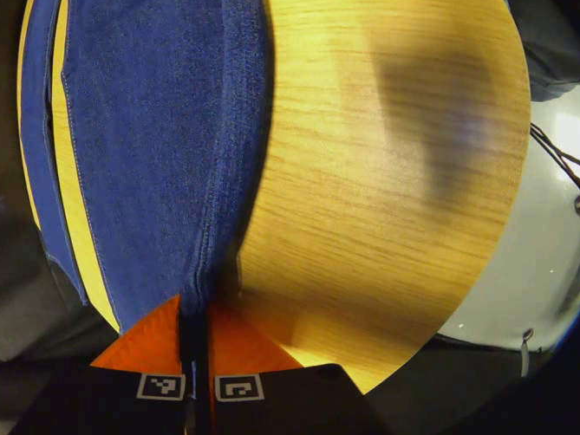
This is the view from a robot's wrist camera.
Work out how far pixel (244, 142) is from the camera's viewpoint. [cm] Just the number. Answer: 8.1
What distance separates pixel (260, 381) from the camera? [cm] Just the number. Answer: 6.8
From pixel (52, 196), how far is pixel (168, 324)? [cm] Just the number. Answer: 31.1
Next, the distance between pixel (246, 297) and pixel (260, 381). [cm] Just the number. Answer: 4.8
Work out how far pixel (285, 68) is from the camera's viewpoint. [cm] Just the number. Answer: 6.7
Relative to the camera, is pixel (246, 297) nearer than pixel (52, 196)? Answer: Yep
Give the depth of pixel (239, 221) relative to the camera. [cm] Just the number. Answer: 9.8
